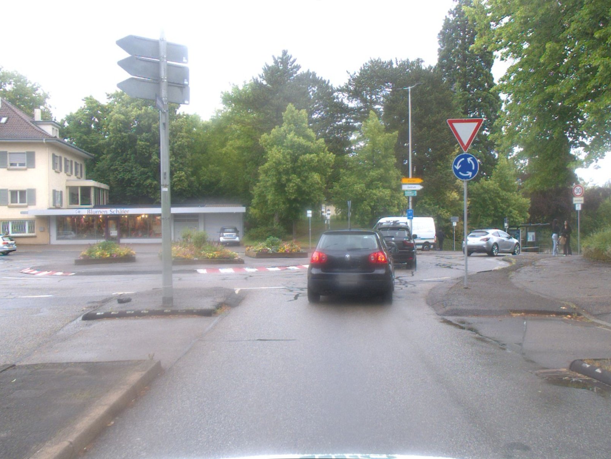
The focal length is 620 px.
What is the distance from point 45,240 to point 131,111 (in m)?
20.3

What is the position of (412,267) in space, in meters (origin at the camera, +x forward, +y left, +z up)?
(22.54, -3.91, -1.35)

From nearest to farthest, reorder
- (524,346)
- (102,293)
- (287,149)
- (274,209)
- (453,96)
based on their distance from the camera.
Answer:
1. (524,346)
2. (102,293)
3. (287,149)
4. (274,209)
5. (453,96)

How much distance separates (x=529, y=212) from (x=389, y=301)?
51.9 m

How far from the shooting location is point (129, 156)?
229ft

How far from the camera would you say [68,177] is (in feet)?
203

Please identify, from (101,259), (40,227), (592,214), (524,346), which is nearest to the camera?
(524,346)

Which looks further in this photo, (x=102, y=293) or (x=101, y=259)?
(x=101, y=259)

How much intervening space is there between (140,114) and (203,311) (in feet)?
202

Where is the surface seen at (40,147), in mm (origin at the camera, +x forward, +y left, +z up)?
(55669, 23736, 6988)

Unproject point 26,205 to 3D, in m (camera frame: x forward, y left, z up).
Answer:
(55.55, 24.89, 2.07)

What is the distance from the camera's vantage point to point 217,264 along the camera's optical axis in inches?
946

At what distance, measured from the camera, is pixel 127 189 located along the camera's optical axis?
70.8m

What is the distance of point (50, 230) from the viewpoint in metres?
55.7

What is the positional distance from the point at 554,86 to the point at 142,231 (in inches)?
1744

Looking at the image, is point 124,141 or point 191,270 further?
point 124,141

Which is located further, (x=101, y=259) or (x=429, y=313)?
(x=101, y=259)

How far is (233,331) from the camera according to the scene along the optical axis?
30.1ft

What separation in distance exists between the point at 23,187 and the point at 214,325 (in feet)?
170

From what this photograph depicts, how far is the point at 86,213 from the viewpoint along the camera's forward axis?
5450 centimetres

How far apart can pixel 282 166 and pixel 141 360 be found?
40.9 m

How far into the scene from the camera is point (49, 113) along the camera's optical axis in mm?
74908

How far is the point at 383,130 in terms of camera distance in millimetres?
59319
